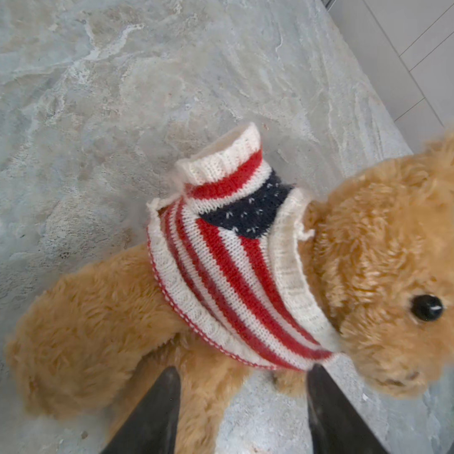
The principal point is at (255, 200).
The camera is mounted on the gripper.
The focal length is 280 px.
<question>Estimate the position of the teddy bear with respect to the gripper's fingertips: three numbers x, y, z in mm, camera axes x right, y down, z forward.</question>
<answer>[13, -25, 35]</answer>
